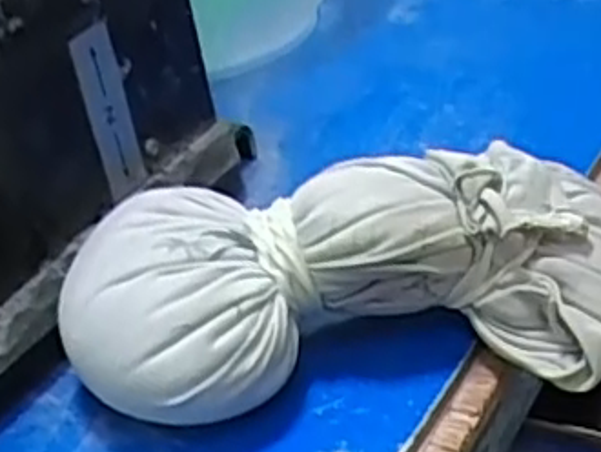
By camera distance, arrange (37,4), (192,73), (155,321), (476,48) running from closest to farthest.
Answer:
(155,321)
(37,4)
(192,73)
(476,48)

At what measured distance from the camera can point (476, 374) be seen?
10.04 inches

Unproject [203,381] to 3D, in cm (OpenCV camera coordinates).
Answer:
(-2.2, 3.5, 22.8)

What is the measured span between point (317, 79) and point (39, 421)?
171 millimetres

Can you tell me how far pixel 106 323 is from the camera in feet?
0.766

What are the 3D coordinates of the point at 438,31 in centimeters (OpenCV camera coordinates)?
(5.2, -7.4, 39.1)

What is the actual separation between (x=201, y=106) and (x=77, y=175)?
5.4 cm

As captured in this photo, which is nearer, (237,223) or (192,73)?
(237,223)

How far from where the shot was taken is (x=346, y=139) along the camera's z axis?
342mm

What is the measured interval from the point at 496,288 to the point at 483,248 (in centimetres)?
1.1

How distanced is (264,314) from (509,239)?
0.195 feet

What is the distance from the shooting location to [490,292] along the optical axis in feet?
0.808

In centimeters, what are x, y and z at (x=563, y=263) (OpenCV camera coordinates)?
(6.2, 0.9, 24.0)

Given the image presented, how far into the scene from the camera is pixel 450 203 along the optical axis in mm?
243

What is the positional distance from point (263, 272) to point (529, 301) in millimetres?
63

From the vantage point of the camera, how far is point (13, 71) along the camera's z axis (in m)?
0.256

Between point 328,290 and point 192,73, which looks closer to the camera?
point 328,290

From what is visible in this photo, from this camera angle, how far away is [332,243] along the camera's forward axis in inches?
9.33

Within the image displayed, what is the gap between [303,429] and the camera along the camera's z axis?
244mm

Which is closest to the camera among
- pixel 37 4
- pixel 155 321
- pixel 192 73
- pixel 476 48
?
pixel 155 321

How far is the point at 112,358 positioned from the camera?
0.231 meters

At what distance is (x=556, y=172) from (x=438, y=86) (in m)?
0.116

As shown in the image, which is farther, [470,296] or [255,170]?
[255,170]
